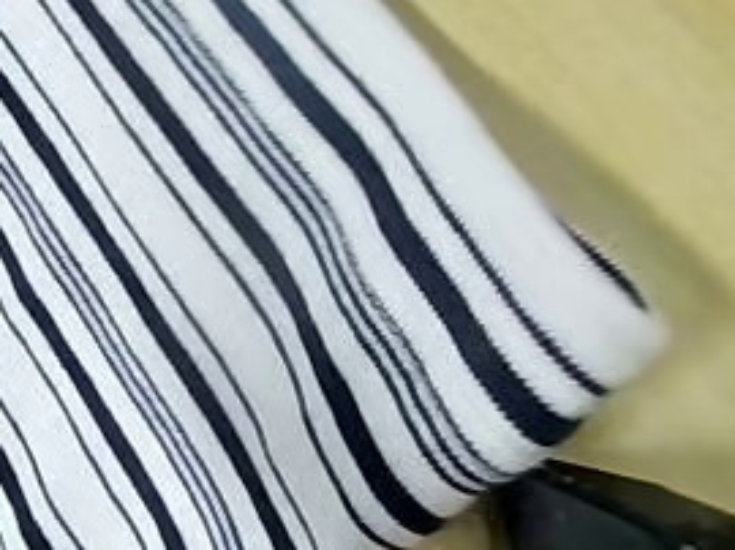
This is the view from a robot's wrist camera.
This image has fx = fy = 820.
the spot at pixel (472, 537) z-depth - 9 cm
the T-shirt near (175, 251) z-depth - 11 cm
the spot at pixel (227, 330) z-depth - 10 cm
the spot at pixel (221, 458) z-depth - 10 cm
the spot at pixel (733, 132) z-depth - 9 cm
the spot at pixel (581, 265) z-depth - 9 cm
